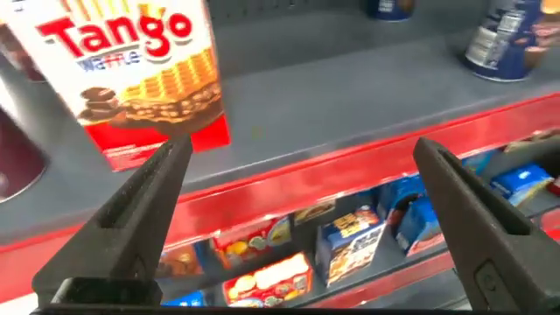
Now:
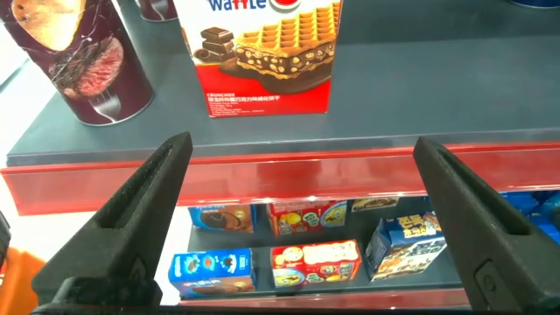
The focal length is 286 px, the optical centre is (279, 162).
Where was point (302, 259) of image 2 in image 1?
[255, 286]
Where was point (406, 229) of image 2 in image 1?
[343, 229]
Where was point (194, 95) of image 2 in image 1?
[91, 155]
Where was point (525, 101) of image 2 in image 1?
[396, 99]
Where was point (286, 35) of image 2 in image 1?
[168, 83]
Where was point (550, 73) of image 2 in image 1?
[411, 74]
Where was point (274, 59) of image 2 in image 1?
[163, 106]
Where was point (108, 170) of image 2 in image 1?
[1, 255]
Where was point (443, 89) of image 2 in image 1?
[330, 102]
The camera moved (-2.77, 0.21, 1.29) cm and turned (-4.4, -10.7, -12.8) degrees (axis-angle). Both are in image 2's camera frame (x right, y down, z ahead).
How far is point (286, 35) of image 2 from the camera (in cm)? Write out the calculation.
In image 1: (168, 83)
Lens distortion: small
Without the rotation = (168, 83) rotated by (4.4, 10.7, 12.8) degrees = (245, 47)
Parallax in x = 245 − 286 = -41 px
Pixels from centre = 245 − 279 = -34 px
Depth = (focal length × move right − pixels from centre × move ahead) / parallax = (286 × (-2.77) − (-34) × 1.29) / (-41) = (-792.22 − (-43.86)) / (-41) = -748.36 / (-41) = 18.3 cm
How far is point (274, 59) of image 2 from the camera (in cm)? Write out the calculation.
In image 1: (163, 106)
Lens distortion: small
Without the rotation = (163, 106) rotated by (4.4, 10.7, 12.8) degrees = (236, 68)
Parallax in x = 236 − 274 = -38 px
Pixels from centre = 236 − 279 = -43 px
Depth = (focal length × move right − pixels from centre × move ahead) / parallax = (286 × (-2.77) − (-43) × 1.29) / (-38) = (-792.22 − (-55.47)) / (-38) = -736.75 / (-38) = 19.4 cm
